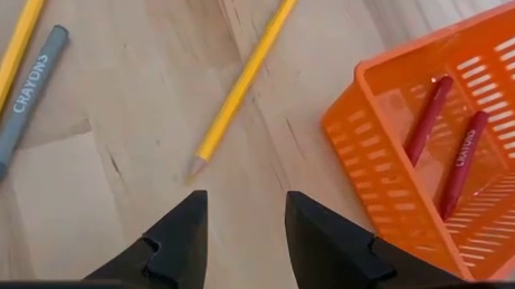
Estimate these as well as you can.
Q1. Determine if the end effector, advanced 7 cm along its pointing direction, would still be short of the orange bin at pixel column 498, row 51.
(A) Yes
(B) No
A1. A

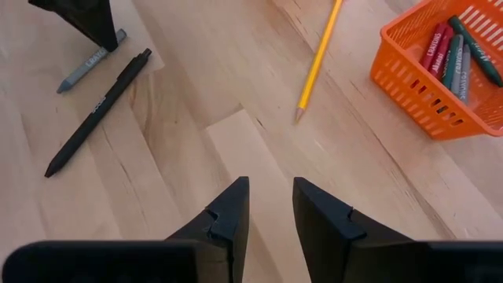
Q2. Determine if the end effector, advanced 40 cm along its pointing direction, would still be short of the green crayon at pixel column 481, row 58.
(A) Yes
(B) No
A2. B

